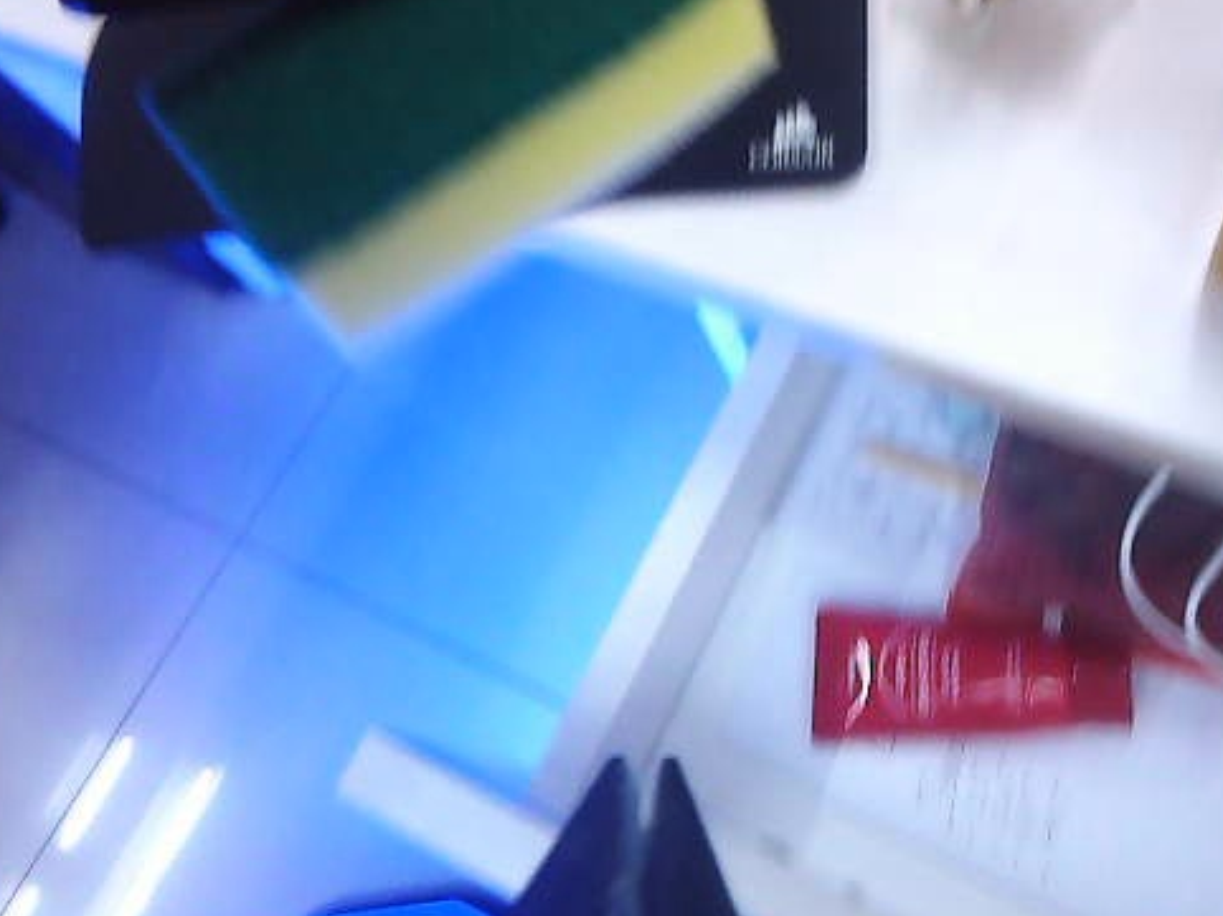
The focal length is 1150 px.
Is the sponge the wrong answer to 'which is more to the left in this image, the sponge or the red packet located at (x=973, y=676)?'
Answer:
no
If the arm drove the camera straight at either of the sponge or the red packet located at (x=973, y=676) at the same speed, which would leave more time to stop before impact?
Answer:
the red packet
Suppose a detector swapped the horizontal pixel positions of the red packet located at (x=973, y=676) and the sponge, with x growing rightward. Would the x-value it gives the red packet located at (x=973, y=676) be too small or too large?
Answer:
too small
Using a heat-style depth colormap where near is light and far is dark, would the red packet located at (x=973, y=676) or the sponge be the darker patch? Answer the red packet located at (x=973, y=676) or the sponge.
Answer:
the red packet
